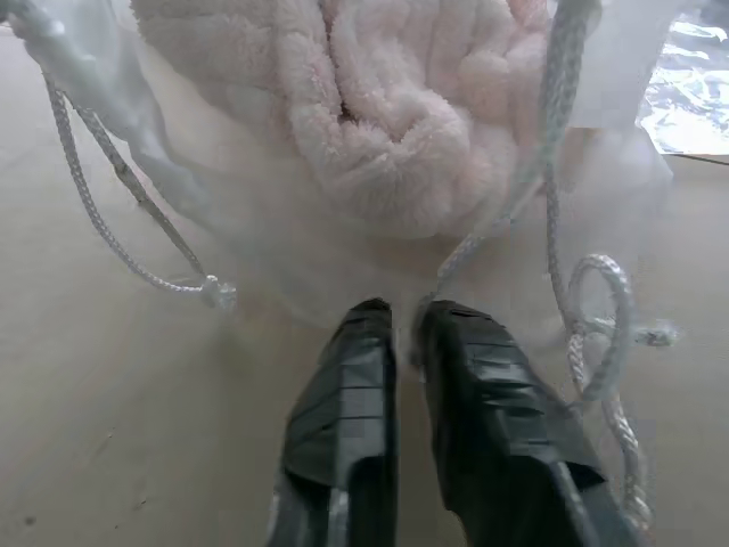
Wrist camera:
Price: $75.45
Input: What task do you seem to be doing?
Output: I seem to be handling a translucent drawstring bag with something soft and fluffy in or on it.
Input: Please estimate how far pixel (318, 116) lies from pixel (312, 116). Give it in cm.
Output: 0.1cm
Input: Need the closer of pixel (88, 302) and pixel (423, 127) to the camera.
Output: pixel (423, 127)
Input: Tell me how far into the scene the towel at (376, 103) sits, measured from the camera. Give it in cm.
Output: 8.0cm
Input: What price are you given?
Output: The price I'm given is $75.45.
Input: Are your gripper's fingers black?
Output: Yes, they are.
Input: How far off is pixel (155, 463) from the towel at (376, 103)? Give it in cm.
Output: 9.3cm
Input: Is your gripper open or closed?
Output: Slightly open
